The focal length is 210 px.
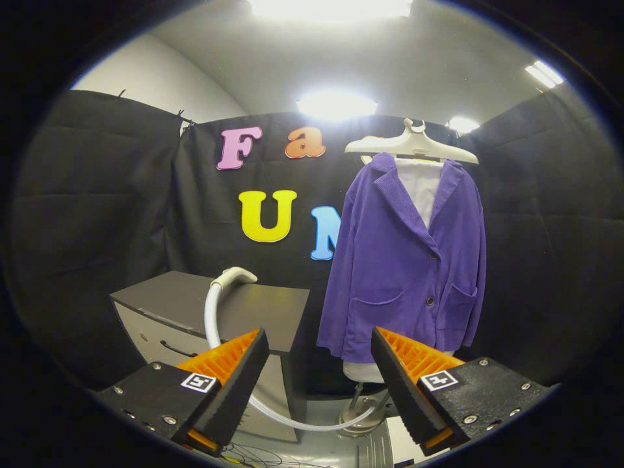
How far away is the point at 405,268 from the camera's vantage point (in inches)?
17.80

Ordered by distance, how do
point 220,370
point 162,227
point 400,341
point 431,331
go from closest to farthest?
point 220,370 < point 400,341 < point 431,331 < point 162,227

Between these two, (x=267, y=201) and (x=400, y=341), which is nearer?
(x=400, y=341)

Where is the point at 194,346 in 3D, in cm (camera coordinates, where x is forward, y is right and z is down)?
(33.0, -24.5, 26.2)

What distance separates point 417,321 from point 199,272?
41.58 inches

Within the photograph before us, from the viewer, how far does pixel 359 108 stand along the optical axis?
7.659 ft

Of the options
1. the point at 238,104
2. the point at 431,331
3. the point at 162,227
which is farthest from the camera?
the point at 238,104

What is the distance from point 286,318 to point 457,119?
3590mm

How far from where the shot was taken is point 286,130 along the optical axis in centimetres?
108.0

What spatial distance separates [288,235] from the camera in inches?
42.21

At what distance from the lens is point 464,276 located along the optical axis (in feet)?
1.377

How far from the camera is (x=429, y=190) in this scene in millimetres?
459

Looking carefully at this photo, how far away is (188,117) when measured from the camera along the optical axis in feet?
4.138

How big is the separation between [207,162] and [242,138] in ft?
0.827

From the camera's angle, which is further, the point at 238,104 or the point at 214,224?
the point at 238,104

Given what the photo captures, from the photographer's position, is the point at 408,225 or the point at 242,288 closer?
the point at 408,225

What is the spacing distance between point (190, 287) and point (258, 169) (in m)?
0.788

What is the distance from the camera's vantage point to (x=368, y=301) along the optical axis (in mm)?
459

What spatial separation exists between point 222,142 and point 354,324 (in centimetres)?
123.4

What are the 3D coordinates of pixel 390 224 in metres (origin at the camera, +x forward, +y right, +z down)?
(0.460, 0.177, -0.026)

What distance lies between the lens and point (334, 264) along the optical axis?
0.531 metres

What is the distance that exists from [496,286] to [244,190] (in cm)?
136.4

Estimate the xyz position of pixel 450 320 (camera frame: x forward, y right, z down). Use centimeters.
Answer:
(41.0, 34.8, 24.5)
